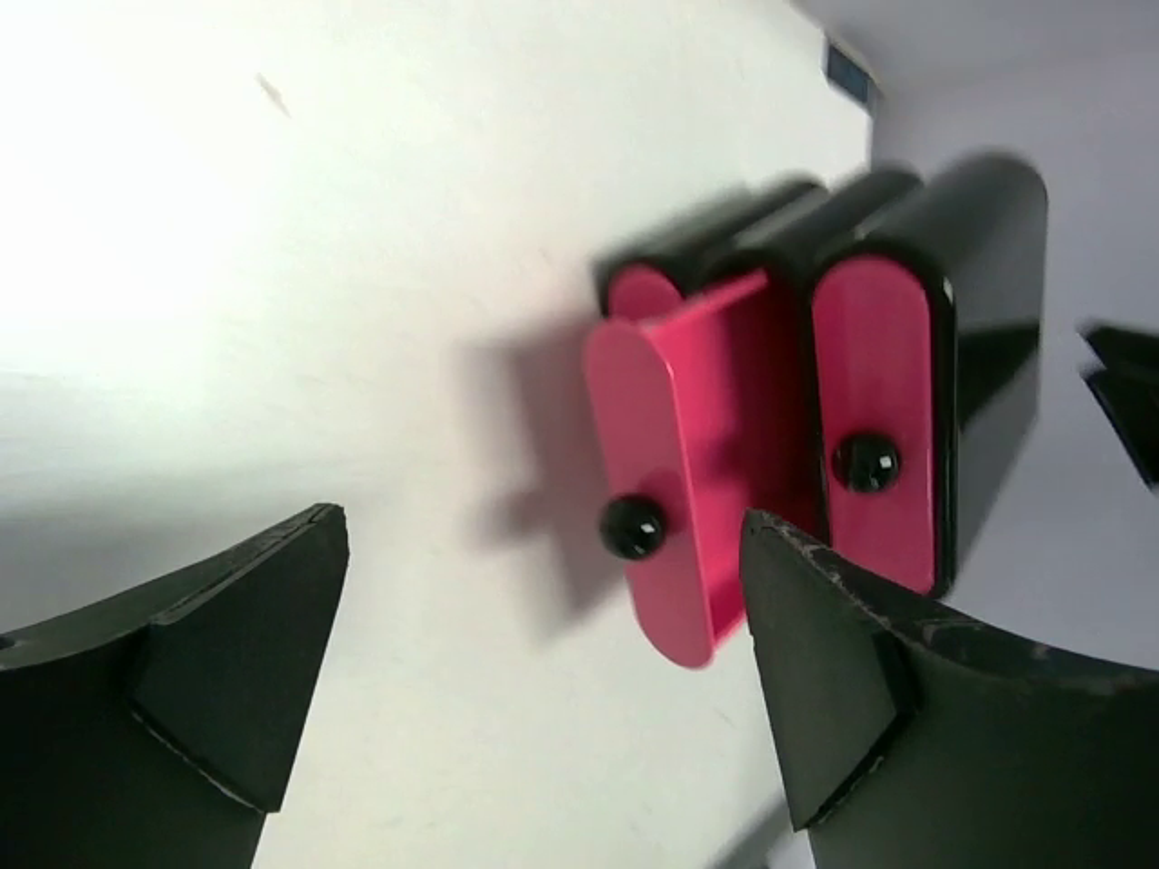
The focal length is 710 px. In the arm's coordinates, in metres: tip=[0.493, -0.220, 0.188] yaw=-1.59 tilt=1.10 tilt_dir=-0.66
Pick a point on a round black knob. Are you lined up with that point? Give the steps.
Round black knob: pixel (634, 525)
Spot straight below the gripper: (214, 461)
Error right in the image ≈ 0.139 m
Error up in the image ≈ -0.034 m
Image right, in the arm's axes = (cos(yaw), sin(yaw)) = (cos(-1.59), sin(-1.59)) = (-0.019, -1.000)
Image up, in the arm's axes = (-sin(yaw), cos(yaw)) = (1.000, -0.019)
Move = error right · image right + error up · image up = 0.139 · (-0.019, -1.000) + (-0.034) · (1.000, -0.019) = (-0.037, -0.138) m
Target = tip + move = (0.493, -0.220) + (-0.037, -0.138) = (0.456, -0.358) m
Distance to move = √((-0.037)² + (-0.138)²) = 0.143 m
Lined up (within 0.02 m)? 0.143 ≥ 0.02, so no
